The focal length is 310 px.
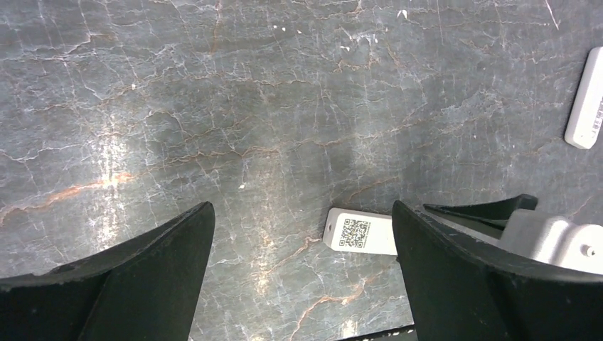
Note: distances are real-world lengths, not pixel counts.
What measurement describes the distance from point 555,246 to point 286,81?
205 mm

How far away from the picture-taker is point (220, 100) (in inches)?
9.30

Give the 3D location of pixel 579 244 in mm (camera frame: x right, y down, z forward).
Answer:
(125, 33, 139)

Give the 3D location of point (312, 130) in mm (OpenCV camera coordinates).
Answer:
(5, -36, 270)

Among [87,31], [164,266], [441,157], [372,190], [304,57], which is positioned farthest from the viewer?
[441,157]

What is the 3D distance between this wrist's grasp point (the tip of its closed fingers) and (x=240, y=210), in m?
0.12

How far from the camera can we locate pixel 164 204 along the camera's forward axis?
0.758 feet

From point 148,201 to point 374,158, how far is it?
20.0 centimetres

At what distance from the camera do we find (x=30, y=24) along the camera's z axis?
187mm

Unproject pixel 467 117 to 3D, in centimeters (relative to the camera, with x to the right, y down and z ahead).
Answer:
(18.0, -6.0, 34.1)

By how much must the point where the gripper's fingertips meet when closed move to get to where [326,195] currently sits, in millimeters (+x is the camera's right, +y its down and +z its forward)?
(20, 4, 135)

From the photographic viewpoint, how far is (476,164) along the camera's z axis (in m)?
0.36

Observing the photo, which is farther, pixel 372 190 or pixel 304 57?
pixel 372 190

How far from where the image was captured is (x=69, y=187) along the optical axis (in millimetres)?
206

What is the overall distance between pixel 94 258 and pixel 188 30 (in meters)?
0.19

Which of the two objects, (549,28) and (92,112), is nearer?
(92,112)

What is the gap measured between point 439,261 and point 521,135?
0.37 meters

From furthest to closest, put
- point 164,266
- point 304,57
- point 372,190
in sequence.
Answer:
1. point 372,190
2. point 304,57
3. point 164,266

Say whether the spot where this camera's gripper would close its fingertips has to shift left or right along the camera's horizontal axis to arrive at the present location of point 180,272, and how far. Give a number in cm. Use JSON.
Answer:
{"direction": "left", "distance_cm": 4.2}

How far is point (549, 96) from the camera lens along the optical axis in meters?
0.39

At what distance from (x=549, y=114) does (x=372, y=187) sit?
0.28m

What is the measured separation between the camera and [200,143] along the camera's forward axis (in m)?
0.23

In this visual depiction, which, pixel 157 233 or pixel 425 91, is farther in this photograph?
pixel 425 91

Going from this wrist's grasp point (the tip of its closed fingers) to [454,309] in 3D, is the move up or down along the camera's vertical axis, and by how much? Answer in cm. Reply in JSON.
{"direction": "down", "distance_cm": 2.1}

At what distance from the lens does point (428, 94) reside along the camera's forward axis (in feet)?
1.03

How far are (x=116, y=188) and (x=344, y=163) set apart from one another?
0.19 metres

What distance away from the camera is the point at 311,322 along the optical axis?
0.30m
